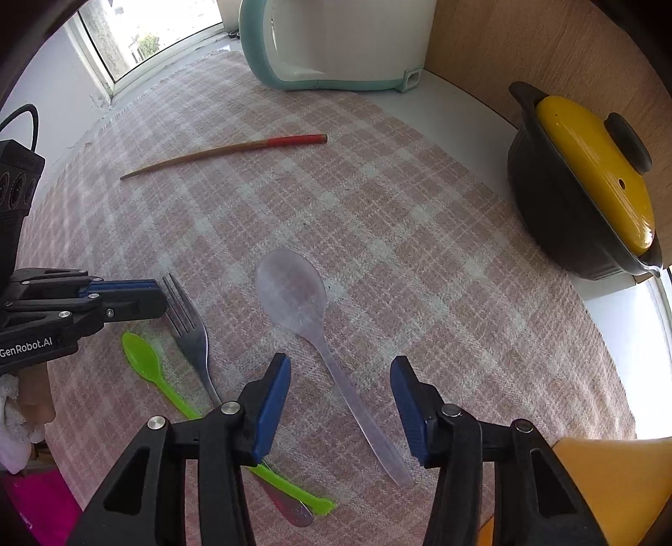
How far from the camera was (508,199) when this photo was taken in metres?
0.169

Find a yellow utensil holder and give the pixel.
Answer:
(609, 483)

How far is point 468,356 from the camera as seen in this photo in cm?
13.8

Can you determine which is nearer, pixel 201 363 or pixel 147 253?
pixel 201 363

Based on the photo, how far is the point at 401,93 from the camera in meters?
0.207

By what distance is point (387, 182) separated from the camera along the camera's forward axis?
168 mm

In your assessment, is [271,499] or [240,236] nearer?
[271,499]

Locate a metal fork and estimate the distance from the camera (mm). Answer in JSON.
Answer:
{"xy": [190, 332], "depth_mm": 143}

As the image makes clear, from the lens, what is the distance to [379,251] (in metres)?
0.156

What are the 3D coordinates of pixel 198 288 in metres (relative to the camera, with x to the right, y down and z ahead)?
(-0.091, -0.002, 0.151)

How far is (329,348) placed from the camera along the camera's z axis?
0.141m

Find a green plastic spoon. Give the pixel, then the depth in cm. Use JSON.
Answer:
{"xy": [144, 361], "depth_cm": 13.1}

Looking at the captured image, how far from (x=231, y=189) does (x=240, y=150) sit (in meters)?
0.042

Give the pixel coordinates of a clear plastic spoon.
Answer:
(300, 298)

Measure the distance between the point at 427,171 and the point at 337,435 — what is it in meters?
0.190

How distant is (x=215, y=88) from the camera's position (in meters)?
0.217

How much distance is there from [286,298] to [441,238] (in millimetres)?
106

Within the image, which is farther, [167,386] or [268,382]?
[167,386]

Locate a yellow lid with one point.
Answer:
(588, 189)

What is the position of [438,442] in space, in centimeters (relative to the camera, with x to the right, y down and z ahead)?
(3.0, 4.5, 6.4)

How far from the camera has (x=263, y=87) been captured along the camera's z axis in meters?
0.209

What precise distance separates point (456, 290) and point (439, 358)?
0.144 ft
